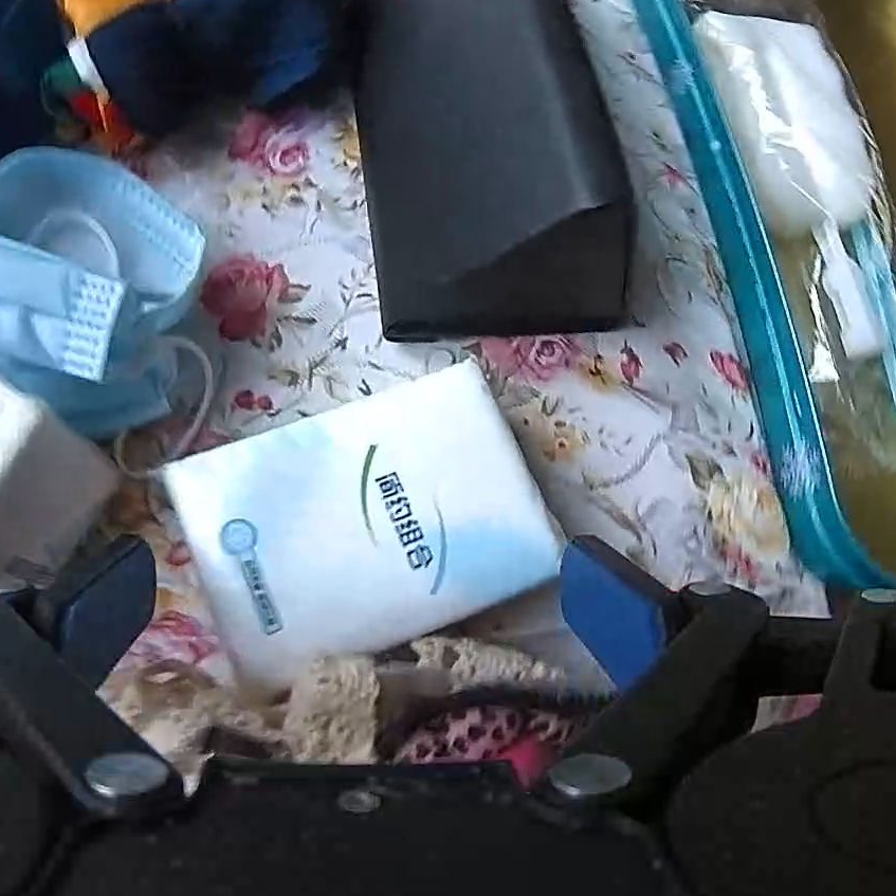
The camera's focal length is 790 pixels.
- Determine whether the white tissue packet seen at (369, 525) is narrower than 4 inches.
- Yes.
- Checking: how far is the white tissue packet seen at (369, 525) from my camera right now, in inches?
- Roughly 5.7 inches.
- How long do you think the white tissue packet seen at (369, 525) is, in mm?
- Roughly 65 millimetres.
